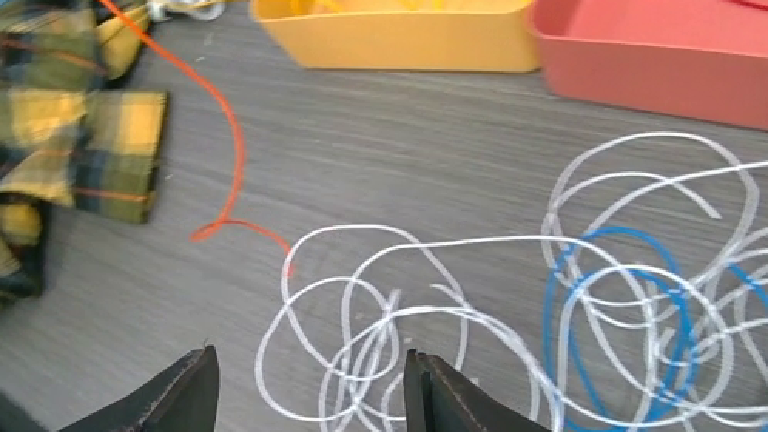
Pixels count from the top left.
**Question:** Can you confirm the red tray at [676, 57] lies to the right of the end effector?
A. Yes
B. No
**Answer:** A

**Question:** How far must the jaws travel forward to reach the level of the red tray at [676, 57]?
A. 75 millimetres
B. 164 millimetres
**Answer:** B

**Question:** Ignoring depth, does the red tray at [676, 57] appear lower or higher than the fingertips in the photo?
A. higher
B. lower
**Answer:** A

